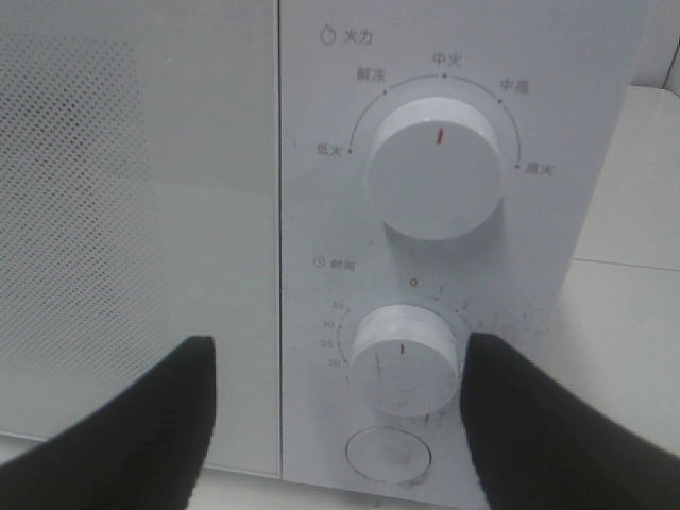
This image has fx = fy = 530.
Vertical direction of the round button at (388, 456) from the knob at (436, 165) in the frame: down
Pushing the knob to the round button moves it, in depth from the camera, farther
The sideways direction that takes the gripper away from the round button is left.
